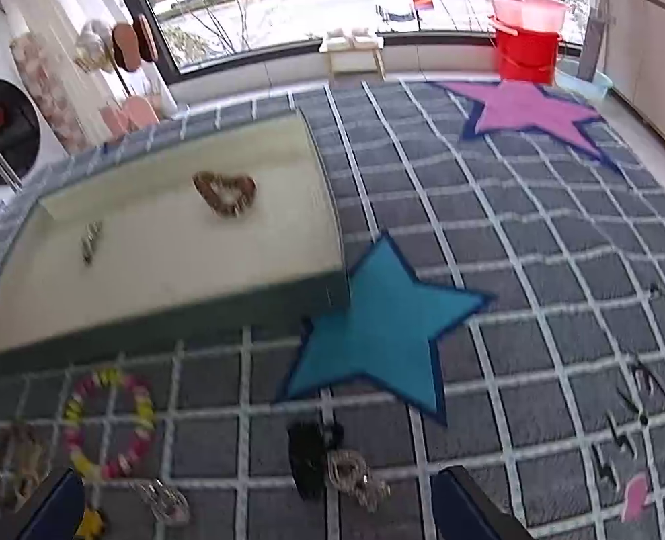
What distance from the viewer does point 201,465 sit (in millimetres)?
181

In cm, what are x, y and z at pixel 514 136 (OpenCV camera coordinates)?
(17.3, -13.1, 35.0)

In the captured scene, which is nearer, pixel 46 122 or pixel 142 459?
pixel 142 459

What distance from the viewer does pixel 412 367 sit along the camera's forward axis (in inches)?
8.16

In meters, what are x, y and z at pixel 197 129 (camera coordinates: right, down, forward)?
(-0.145, -0.166, 0.437)

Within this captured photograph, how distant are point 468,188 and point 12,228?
0.491 m

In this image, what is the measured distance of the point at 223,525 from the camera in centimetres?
15.9

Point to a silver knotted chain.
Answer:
(335,467)

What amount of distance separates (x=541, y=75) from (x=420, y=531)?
1925 millimetres

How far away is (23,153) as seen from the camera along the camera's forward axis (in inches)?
53.44

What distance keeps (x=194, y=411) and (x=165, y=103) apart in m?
2.004

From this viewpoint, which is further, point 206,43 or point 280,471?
point 206,43

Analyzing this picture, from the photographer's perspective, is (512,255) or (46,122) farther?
(46,122)

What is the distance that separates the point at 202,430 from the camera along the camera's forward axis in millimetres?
194

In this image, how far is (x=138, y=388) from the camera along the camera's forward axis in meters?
0.209

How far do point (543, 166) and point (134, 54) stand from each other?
1695 millimetres

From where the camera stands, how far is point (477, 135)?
35.3cm

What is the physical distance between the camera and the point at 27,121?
1.374 m
